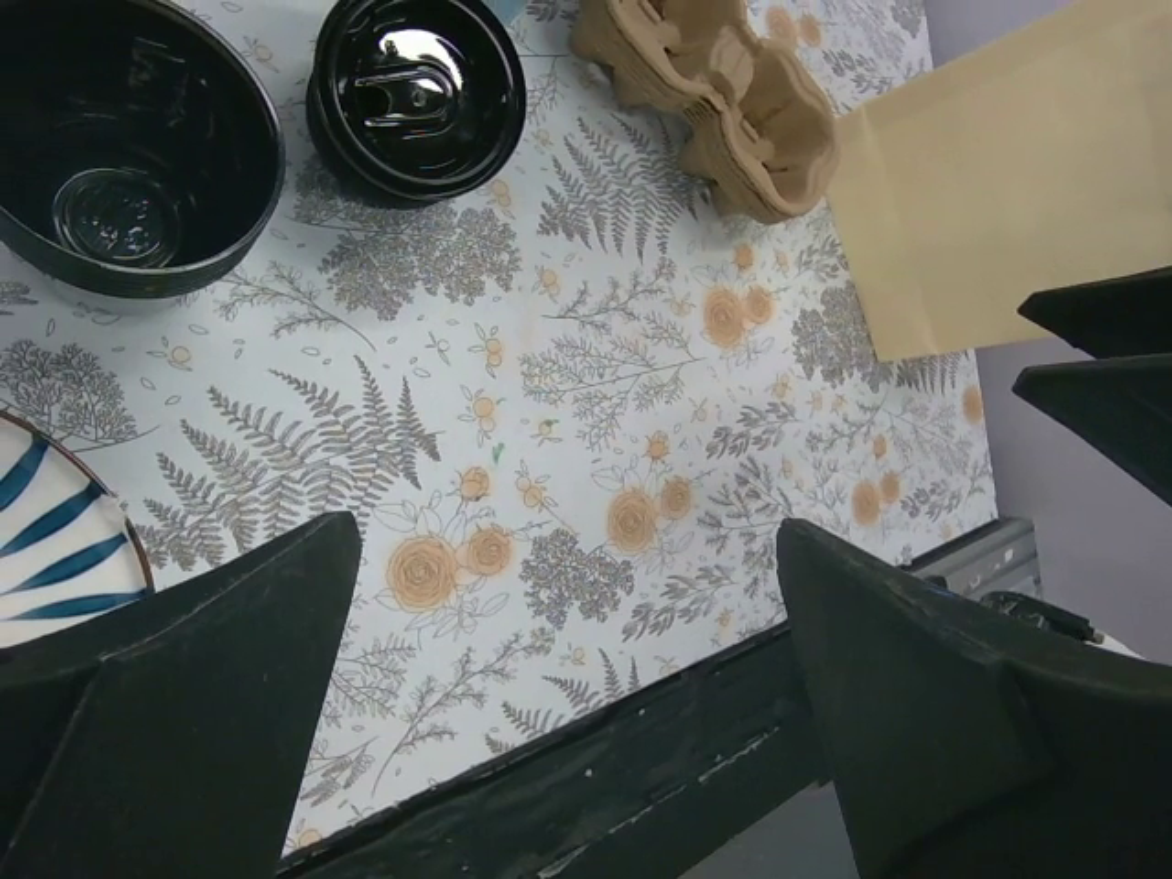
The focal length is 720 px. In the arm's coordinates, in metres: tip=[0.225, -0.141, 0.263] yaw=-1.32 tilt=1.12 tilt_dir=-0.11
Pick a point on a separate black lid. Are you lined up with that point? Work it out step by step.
Separate black lid: pixel (416, 90)
Spot straight below the gripper: (269, 534)
Gap right in the picture ≈ 0.030 m
Gap up in the picture ≈ 0.195 m
Picture right, in the arm's axes = (cos(yaw), sin(yaw)) = (cos(-1.32), sin(-1.32)) = (0.248, -0.969)
Picture up, in the arm's axes = (-sin(yaw), cos(yaw)) = (0.969, 0.248)
Move = gap right * picture right + gap up * picture up = 0.030 * (0.248, -0.969) + 0.195 * (0.969, 0.248) = (0.196, 0.019) m
Goal = tip + move = (0.225, -0.141) + (0.196, 0.019) = (0.421, -0.122) m
Length of the move = sqrt(0.196^2 + 0.019^2) = 0.197 m
Lined up (within 0.02 m)? 0.197 >= 0.02, so no
